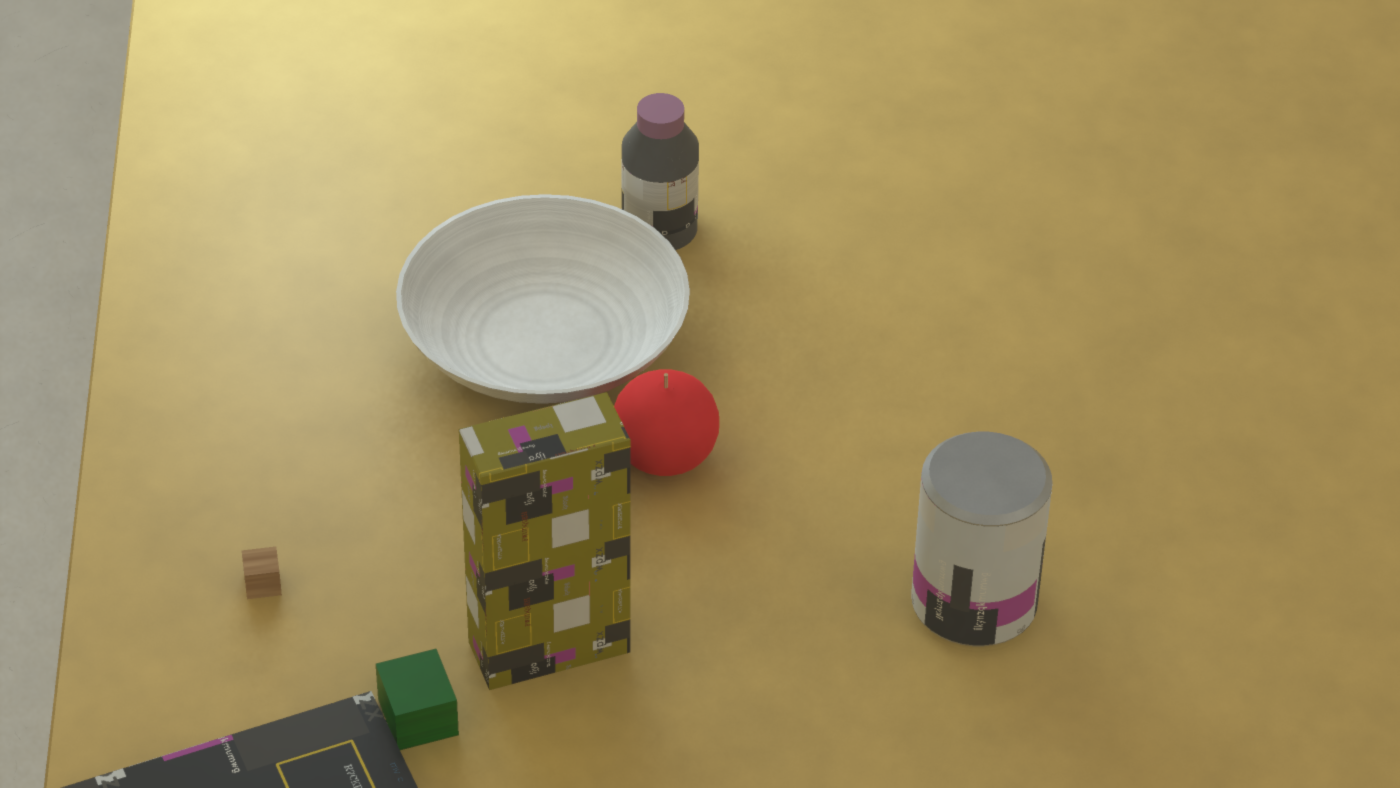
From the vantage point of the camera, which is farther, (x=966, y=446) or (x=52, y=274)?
(x=52, y=274)

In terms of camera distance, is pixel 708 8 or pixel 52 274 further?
pixel 52 274

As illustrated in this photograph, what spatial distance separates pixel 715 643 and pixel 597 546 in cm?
12.0

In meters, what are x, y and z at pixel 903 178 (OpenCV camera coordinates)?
(0.135, -0.143, 2.361)

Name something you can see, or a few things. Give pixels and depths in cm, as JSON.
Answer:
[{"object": "box", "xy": [547, 539], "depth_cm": 196.7}]

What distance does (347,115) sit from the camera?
2398 mm

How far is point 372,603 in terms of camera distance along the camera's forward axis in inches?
82.03

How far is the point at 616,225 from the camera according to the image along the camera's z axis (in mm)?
2272

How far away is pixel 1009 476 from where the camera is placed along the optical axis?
2.012 m

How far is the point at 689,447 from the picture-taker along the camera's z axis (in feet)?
6.976

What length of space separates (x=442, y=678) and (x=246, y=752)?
11.6 cm

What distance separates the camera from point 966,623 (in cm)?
204.9

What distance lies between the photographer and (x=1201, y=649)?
206.8 centimetres

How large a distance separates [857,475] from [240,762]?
42.5cm

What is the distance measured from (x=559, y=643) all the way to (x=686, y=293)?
285mm

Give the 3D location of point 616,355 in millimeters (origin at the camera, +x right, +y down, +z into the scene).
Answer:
(-52, -24, 2229)

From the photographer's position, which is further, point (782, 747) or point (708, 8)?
point (708, 8)

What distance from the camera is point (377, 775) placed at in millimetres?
1978
